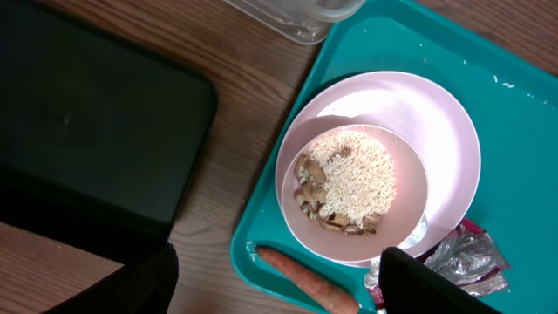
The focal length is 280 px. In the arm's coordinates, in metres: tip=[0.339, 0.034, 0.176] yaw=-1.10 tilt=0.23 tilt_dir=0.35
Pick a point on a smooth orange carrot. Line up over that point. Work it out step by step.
Smooth orange carrot: pixel (328, 295)
Spot straight below the gripper: (273, 153)
Error right in the picture ≈ 0.056 m
Error up in the picture ≈ -0.145 m
Picture right, in the arm's axes = (cos(yaw), sin(yaw)) = (cos(-1.10), sin(-1.10)) = (0.454, -0.891)
Picture up, in the arm's axes = (-sin(yaw), cos(yaw)) = (0.891, 0.454)
Move = error right · picture right + error up · picture up = 0.056 · (0.454, -0.891) + (-0.145) · (0.891, 0.454) = (-0.104, -0.116) m
Target = tip + move = (0.339, 0.034) + (-0.104, -0.116) = (0.235, -0.082) m
Length of the move = √((-0.104)² + (-0.116)²) = 0.156 m
Lined up to begin with (within 0.02 m)? 0.156 ≥ 0.02, so no
